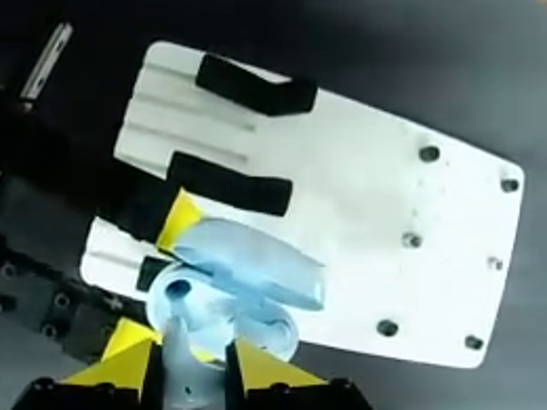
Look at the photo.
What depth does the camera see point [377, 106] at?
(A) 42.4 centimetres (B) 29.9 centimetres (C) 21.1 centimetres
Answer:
(B)
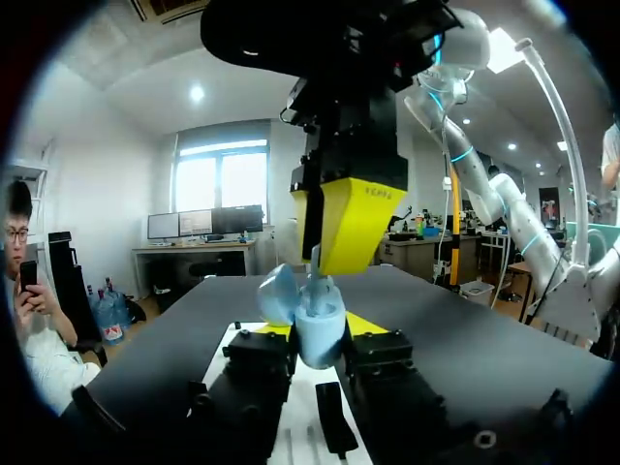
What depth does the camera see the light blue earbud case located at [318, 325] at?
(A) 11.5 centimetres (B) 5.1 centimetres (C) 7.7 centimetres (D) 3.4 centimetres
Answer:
(C)
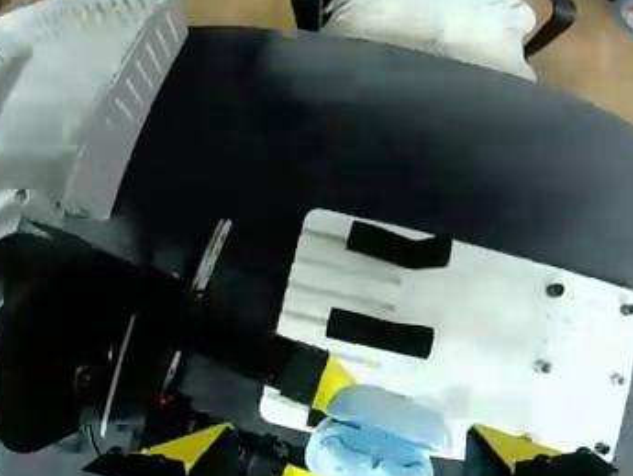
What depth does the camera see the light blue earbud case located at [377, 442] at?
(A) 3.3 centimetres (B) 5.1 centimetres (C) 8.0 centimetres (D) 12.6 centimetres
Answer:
(D)
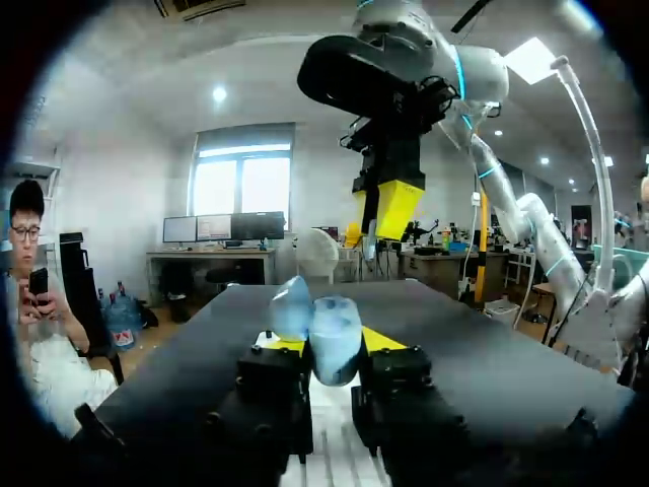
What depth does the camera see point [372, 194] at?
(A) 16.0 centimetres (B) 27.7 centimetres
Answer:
(A)
